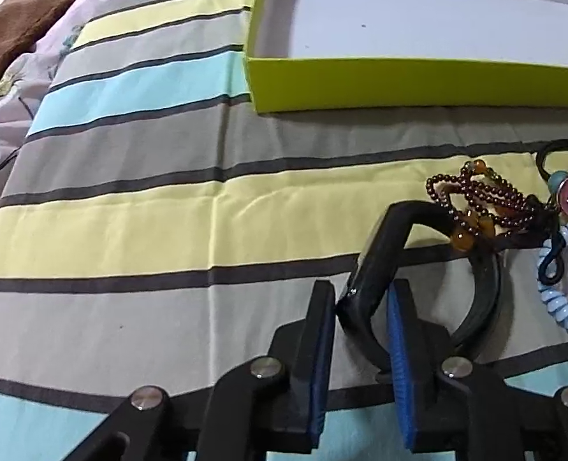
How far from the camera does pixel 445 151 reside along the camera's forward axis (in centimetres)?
17.1

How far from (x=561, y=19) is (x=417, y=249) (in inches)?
9.83

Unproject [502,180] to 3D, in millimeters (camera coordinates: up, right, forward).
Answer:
(21, 98, 155)

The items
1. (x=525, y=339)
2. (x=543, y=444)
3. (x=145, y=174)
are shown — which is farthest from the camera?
(x=145, y=174)

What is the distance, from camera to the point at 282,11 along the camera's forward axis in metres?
0.245

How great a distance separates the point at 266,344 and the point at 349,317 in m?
0.037

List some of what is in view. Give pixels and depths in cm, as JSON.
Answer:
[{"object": "striped cloth", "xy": [161, 211], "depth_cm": 17.5}, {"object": "headband", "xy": [429, 262], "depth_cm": 14.7}, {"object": "tray", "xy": [454, 81], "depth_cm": 16.7}]

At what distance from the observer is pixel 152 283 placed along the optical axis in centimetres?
15.8

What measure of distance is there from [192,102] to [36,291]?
0.437ft

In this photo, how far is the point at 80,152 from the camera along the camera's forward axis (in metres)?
0.204

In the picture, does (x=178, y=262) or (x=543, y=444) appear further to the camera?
(x=178, y=262)

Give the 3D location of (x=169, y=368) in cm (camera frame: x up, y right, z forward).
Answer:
(-5.3, -4.5, 14.0)

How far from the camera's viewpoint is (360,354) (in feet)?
0.437

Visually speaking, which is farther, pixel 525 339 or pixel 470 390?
pixel 525 339

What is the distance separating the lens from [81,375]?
0.142 m

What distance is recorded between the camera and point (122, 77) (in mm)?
236

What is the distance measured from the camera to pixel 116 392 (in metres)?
0.137

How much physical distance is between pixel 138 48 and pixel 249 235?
18.6 cm
